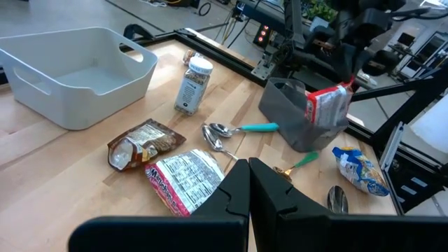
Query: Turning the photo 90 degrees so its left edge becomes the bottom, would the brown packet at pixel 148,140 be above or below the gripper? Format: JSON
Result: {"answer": "below"}
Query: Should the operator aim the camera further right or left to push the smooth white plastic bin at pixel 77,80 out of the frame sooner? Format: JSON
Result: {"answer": "right"}
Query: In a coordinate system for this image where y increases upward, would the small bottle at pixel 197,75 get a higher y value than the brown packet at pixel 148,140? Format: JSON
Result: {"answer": "yes"}
